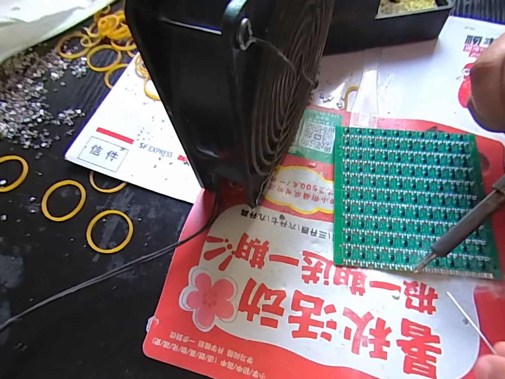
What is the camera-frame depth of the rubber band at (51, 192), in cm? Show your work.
Edge pixels: (41, 201), (85, 201)
Actual size parallel to the image plane ≈ 3.1 cm
Size in pixels = 85 − 41 = 44 px
Focal length ≈ 290 px
Depth = focal length × actual size ÷ size in pixels = 290 × 3.1 ÷ 44 = 20.4 cm
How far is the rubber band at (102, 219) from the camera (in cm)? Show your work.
Edge pixels: (85, 232), (133, 232)
Actual size parallel to the image plane ≈ 3.2 cm
Size in pixels = 133 − 85 = 48 px
Depth = focal length × actual size ÷ size in pixels = 290 × 3.2 ÷ 48 = 19.3 cm
